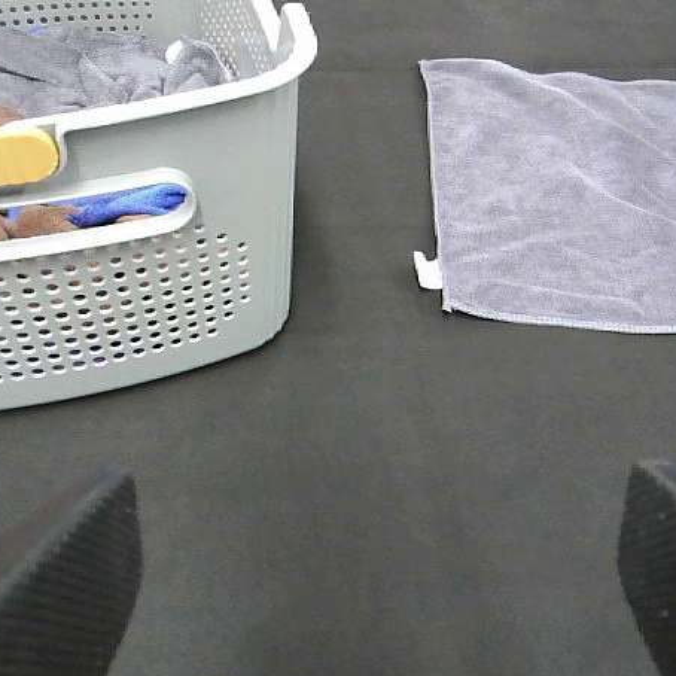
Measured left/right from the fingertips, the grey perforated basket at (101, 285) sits 131 millimeters left.
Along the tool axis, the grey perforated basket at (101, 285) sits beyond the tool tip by 241 millimeters.
